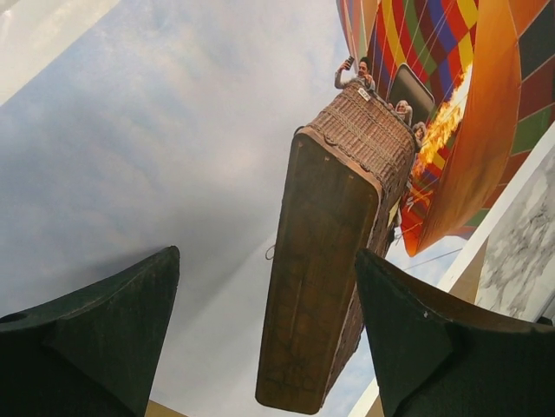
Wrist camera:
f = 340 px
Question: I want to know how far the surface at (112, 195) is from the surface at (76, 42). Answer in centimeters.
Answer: 5.6 cm

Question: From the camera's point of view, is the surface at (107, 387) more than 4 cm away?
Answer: yes

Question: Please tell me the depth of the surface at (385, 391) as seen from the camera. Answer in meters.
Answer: 0.108 m

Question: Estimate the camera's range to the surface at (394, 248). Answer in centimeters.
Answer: 22.9 cm

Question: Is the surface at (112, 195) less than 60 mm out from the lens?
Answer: no

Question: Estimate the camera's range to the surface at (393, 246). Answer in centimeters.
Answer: 22.8 cm

